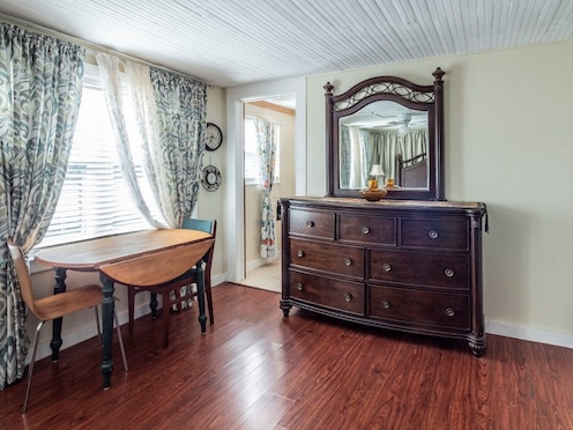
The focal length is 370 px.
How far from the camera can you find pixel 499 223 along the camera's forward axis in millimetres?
2763

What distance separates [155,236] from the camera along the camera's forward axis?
315cm

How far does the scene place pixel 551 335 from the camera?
8.60 ft

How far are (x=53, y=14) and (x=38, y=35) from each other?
26cm

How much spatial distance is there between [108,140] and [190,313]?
1.64 m

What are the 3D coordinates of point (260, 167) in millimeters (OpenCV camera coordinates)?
(-337, -641, 5040)

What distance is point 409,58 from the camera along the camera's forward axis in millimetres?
2987

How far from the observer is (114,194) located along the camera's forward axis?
3191 mm

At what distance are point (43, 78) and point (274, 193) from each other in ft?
10.5

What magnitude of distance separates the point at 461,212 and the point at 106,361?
2406 mm

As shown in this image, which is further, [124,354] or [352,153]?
[352,153]

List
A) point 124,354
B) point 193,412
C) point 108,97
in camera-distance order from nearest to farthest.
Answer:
point 193,412, point 124,354, point 108,97

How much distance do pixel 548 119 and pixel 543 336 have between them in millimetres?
1592

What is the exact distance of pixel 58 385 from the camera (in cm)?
231

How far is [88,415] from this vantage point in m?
2.01

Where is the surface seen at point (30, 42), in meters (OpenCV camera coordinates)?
(-1.60, -1.09, 2.48)

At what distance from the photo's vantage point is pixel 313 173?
3.63m

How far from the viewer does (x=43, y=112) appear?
2533 millimetres

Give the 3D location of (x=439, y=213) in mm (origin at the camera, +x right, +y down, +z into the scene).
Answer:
(1054, -12, 2500)

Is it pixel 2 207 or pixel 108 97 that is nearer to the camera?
pixel 2 207

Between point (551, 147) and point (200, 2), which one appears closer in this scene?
point (200, 2)

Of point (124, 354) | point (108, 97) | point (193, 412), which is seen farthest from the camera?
point (108, 97)

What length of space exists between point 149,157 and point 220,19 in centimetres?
144
